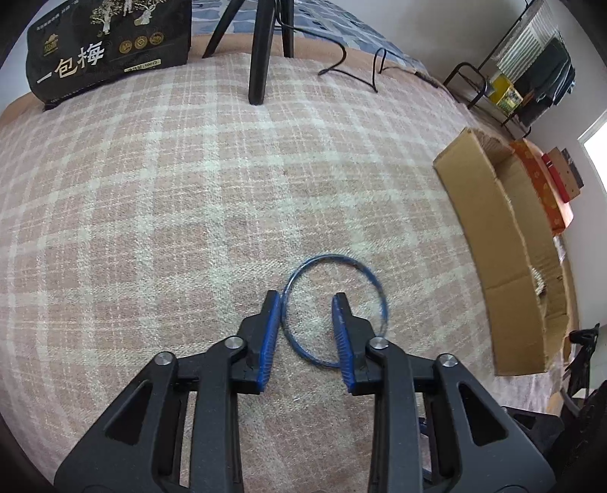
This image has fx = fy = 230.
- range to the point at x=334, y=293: 0.14 m
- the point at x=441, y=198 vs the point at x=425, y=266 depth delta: 0.04 m
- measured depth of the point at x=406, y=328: 0.14 m
